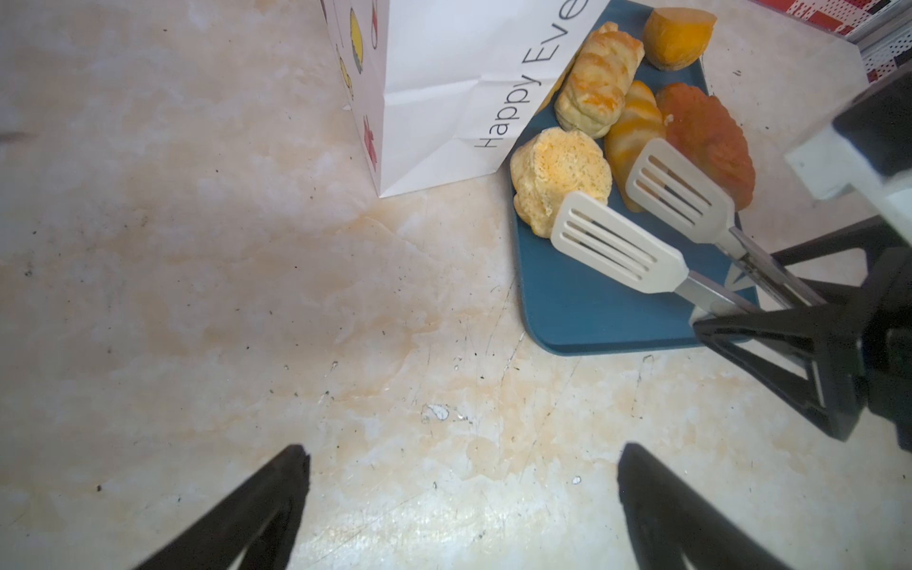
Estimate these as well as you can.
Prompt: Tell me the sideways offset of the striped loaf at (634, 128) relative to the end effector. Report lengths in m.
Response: 0.166 metres right

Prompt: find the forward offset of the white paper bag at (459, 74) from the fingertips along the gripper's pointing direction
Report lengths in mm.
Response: 132 millimetres

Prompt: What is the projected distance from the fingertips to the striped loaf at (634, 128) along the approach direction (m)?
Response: 0.268 metres

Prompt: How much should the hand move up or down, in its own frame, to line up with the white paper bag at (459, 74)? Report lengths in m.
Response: 0.103 metres up

